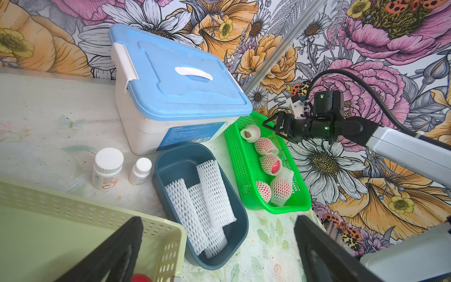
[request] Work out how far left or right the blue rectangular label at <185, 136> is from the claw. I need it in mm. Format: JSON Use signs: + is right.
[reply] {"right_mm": -91}
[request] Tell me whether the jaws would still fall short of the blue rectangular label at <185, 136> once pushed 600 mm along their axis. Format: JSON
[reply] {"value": false}
